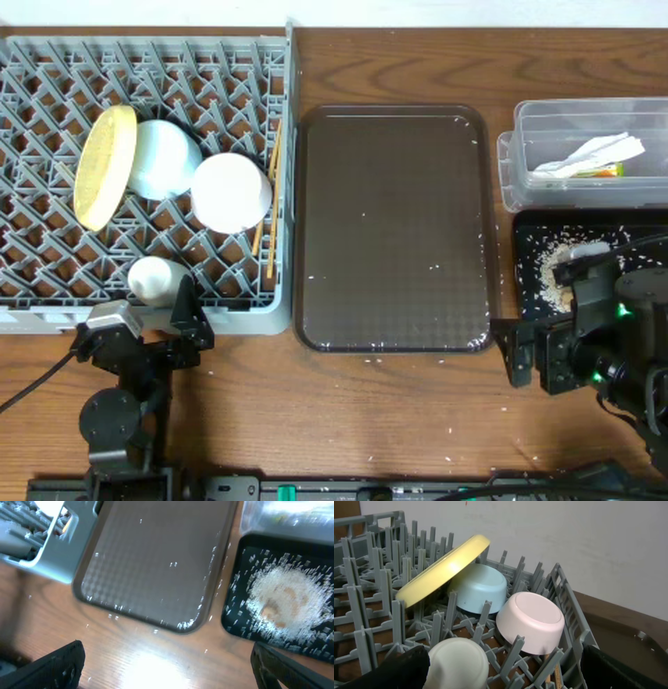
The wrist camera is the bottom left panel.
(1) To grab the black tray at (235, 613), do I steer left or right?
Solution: Right.
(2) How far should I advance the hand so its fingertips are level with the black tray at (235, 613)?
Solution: 19.4 cm.
